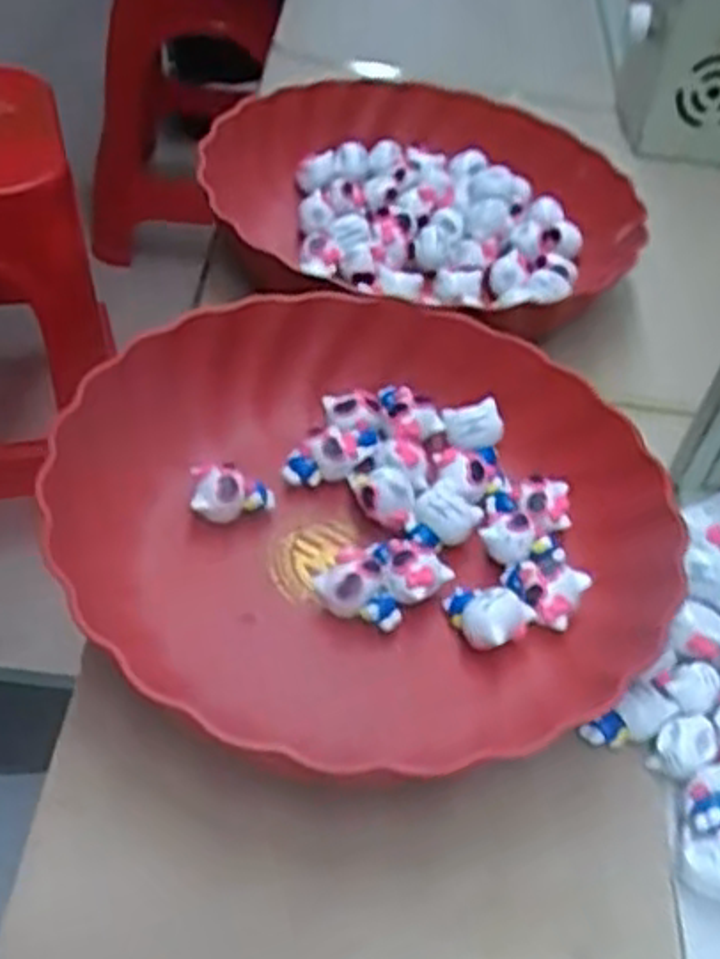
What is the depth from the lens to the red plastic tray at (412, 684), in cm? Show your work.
Edges: (42, 535), (688, 539)
Actual size across the view ≈ 26.5 cm
Size in pixels = √((688 − 42)² + (539 − 535)²) = 646 px
Focal length ≈ 1020 px
Depth = focal length × actual size ÷ size in pixels = 1020 × 26.5 ÷ 646 = 41.8 cm
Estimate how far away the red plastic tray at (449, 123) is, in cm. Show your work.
Edges: (197, 159), (644, 244)
Actual size across the view ≈ 26.0 cm
Size in pixels = √((644 − 197)² + (244 − 159)²) = 455 px
Depth = focal length × actual size ÷ size in pixels = 1020 × 26.0 ÷ 455 = 58.3 cm
